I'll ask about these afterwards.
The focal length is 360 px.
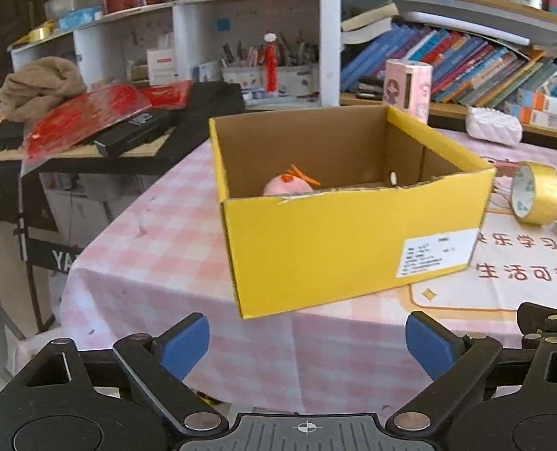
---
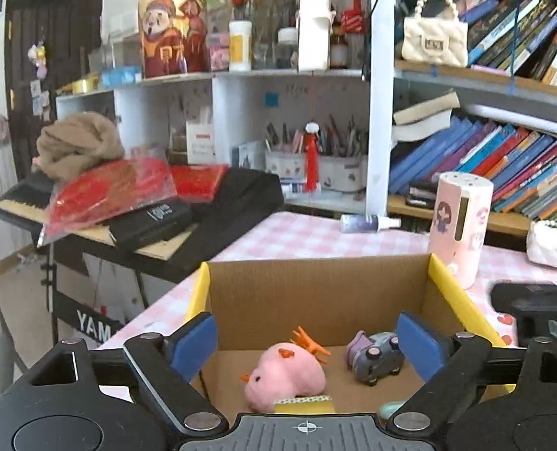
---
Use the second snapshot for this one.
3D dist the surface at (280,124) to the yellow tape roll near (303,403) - 34.9 inches
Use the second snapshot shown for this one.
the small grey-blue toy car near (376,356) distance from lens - 12.4 inches
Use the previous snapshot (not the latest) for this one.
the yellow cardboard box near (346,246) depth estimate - 10.8 inches
